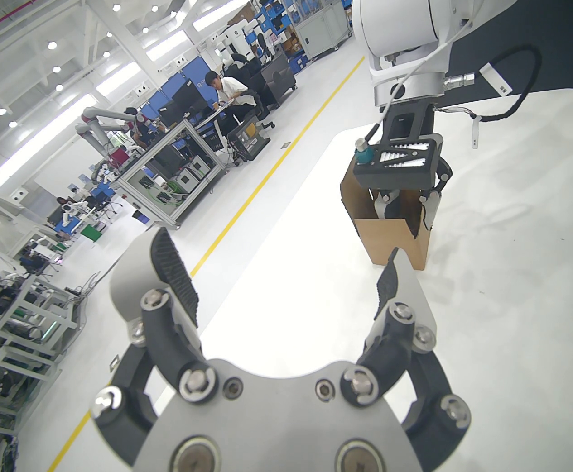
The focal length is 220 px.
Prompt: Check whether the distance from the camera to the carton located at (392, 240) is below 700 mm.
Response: Yes

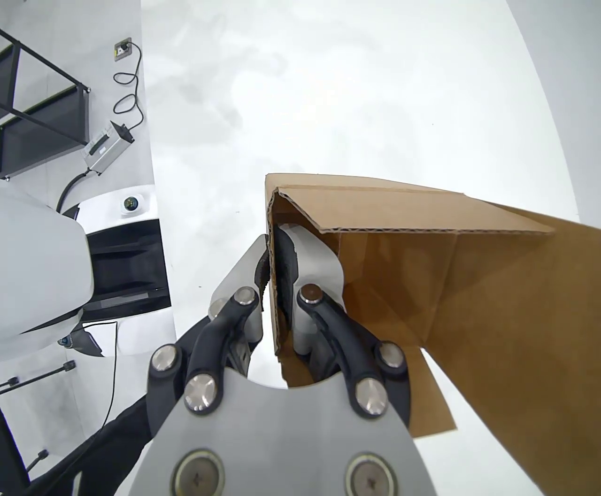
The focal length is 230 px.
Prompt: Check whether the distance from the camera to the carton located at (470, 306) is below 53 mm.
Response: No

